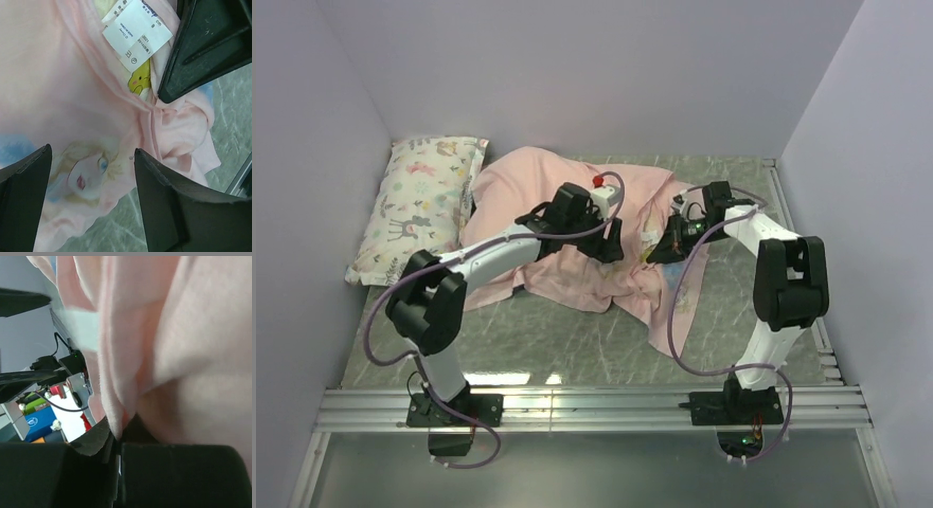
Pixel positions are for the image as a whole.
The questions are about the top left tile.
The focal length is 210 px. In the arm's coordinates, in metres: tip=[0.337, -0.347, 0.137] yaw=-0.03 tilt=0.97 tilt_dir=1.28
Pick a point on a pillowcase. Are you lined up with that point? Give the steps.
Pillowcase: pixel (13, 78)
Spot straight below the gripper: (81, 148)
Gap right in the image ≈ -0.057 m
Gap up in the image ≈ 0.057 m
Image right, in the arm's axes = (cos(yaw), sin(yaw)) = (cos(-0.03), sin(-0.03)) = (1.000, -0.030)
Image up, in the arm's axes = (-sin(yaw), cos(yaw)) = (0.030, 1.000)
Move = gap right × image right + gap up × image up = -0.057 × (1.000, -0.030) + 0.057 × (0.030, 1.000) = (-0.055, 0.059) m
New position = tip + move = (0.337, -0.347) + (-0.055, 0.059) = (0.282, -0.288) m
Distance to move = √((-0.055)² + 0.059²) = 0.081 m
Lined up (within 0.02 m)? 0.081 ≥ 0.02, so no
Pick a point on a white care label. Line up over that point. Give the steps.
White care label: pixel (136, 31)
Spot straight below the gripper: (81, 148)
Gap right in the image ≈ 0.033 m
Gap up in the image ≈ 0.094 m
Image right, in the arm's axes = (cos(yaw), sin(yaw)) = (cos(-0.03), sin(-0.03)) = (1.000, -0.030)
Image up, in the arm's axes = (-sin(yaw), cos(yaw)) = (0.030, 1.000)
Move = gap right × image right + gap up × image up = 0.033 × (1.000, -0.030) + 0.094 × (0.030, 1.000) = (0.036, 0.093) m
New position = tip + move = (0.337, -0.347) + (0.036, 0.093) = (0.373, -0.254) m
Distance to move = √(0.036² + 0.093²) = 0.100 m
Lined up to begin with (within 0.02 m)? 0.100 ≥ 0.02, so no
